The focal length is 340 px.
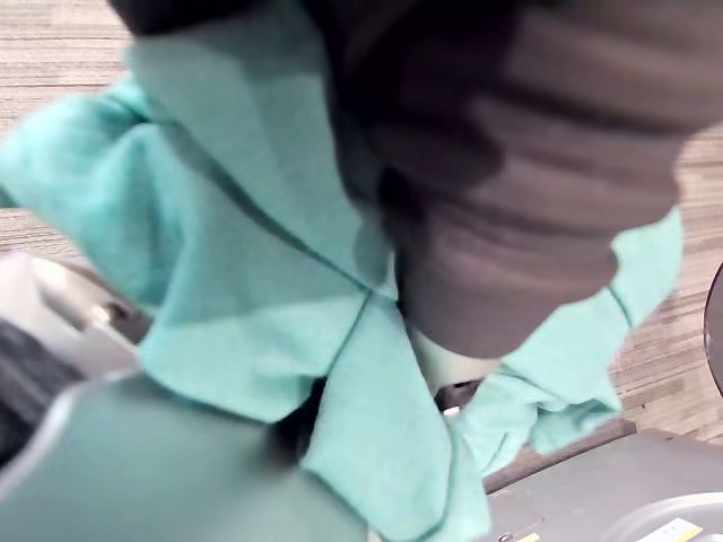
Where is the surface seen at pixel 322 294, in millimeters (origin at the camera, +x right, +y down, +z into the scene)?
(-10, 3, 70)

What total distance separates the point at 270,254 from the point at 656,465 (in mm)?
688

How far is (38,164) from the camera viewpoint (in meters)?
0.066

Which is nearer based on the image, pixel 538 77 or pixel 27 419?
pixel 538 77

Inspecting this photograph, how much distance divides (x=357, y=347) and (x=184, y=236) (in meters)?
0.040

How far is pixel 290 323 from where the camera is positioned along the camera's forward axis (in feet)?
0.227

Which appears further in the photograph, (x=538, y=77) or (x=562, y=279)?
(x=562, y=279)

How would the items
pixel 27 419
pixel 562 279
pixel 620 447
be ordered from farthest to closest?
pixel 620 447
pixel 27 419
pixel 562 279

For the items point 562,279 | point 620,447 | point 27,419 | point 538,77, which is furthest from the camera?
point 620,447

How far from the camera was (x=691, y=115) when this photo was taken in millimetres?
66

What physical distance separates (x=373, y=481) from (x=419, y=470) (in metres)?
0.011

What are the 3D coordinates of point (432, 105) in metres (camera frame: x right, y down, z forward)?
(0.009, -0.027, 0.052)

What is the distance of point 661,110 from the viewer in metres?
0.062

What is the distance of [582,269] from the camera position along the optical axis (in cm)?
6.5

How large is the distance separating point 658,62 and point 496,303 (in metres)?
0.052

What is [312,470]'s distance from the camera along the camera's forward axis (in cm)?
7.9

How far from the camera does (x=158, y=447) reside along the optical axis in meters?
0.065

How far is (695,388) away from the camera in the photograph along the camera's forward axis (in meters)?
0.819

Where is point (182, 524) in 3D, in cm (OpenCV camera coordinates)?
(-4.6, 6.0, 8.5)

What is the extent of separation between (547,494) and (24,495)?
0.613m

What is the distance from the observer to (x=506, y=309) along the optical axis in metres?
0.069

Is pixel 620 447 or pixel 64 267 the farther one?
pixel 620 447

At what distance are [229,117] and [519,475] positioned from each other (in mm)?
660
